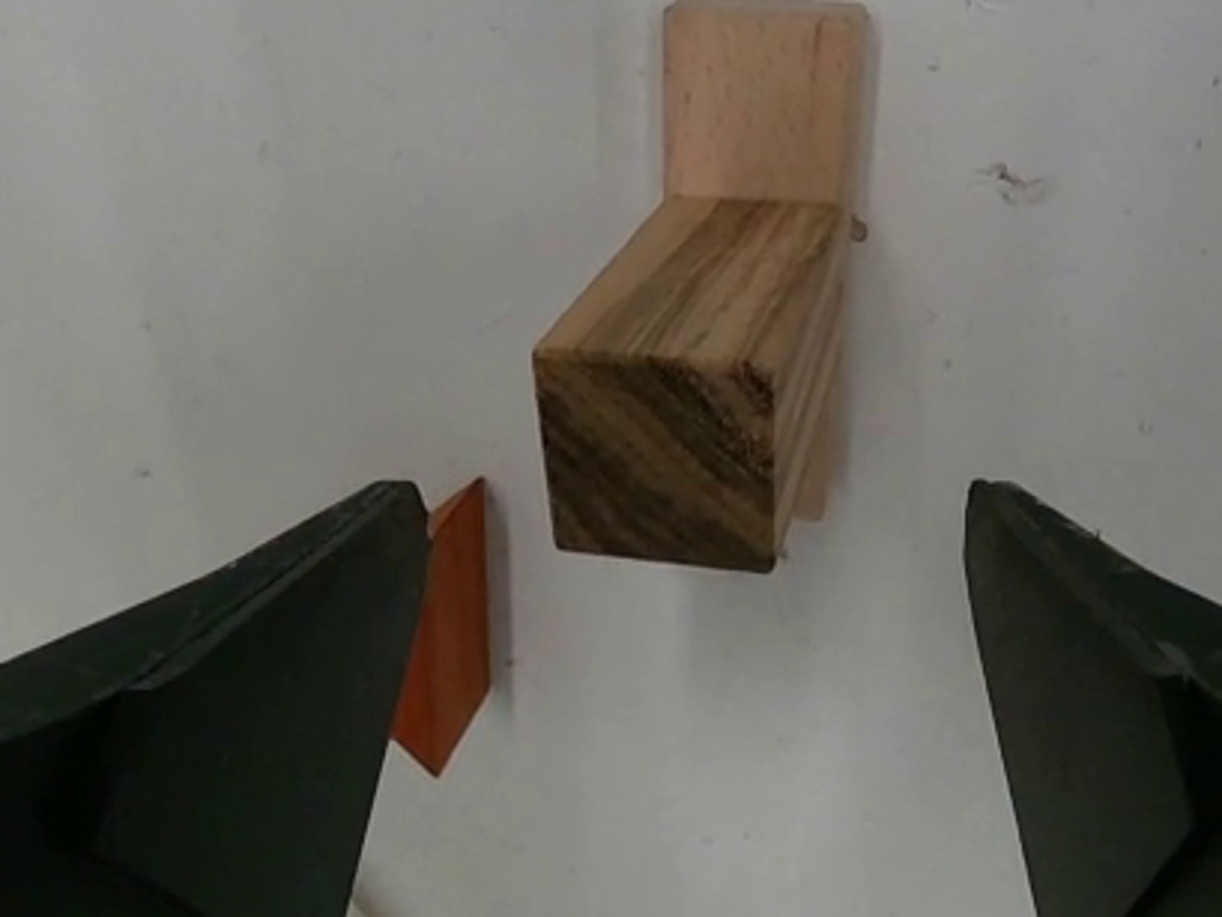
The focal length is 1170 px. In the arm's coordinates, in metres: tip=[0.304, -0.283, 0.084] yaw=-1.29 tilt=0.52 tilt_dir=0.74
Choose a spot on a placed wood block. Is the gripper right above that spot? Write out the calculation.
Placed wood block: at (679, 395)
Going straight down, the gripper lands at: (685, 508)
Error right in the picture ≈ 0.001 m
Error up in the picture ≈ 0.018 m
Picture right, in the arm's axes = (cos(yaw), sin(yaw)) = (cos(-1.29), sin(-1.29)) = (0.277, -0.961)
Picture up, in the arm's axes = (-sin(yaw), cos(yaw)) = (0.961, 0.277)
Move = error right · picture right + error up · picture up = 0.001 · (0.277, -0.961) + 0.018 · (0.961, 0.277) = (0.018, 0.004) m
New position = tip + move = (0.304, -0.283) + (0.018, 0.004) = (0.322, -0.279) m
Length of the move = √(0.018² + 0.004²) = 0.018 m
Lined up (within 0.02 m)? 0.018 < 0.02, so yes
